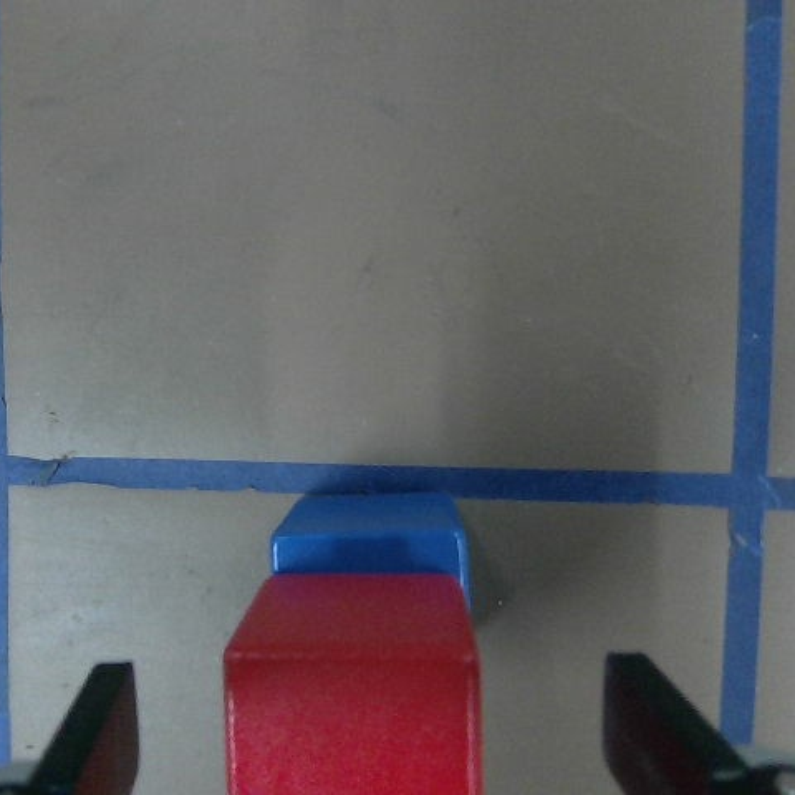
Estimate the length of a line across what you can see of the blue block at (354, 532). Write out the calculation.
Actual size ≈ 5.0 cm
Edges: (283, 521), (468, 551)
Size in pixels = √((468 - 283)² + (551 - 521)²) = 187 px
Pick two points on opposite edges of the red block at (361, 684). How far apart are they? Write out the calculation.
Actual size ≈ 5.0 cm
Edges: (226, 684), (479, 684)
Size in pixels = 479 - 226 = 253 px
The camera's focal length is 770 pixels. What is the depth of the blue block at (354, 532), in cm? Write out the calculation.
Depth = focal length · actual size / size in pixels = 770 · 5.0 / 187 = 20.6 cm
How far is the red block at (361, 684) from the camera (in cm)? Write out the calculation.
Depth = focal length · actual size / size in pixels = 770 · 5.0 / 253 = 15.2 cm
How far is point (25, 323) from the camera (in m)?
0.25
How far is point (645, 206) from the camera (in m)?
0.23
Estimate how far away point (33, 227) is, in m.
0.25
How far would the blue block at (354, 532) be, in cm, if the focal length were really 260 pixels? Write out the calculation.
Depth = focal length · actual size / size in pixels = 260 · 5.0 / 187 = 7.0 cm
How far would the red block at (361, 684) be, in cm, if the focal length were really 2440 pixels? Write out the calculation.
Depth = focal length · actual size / size in pixels = 2440 · 5.0 / 253 = 48.2 cm
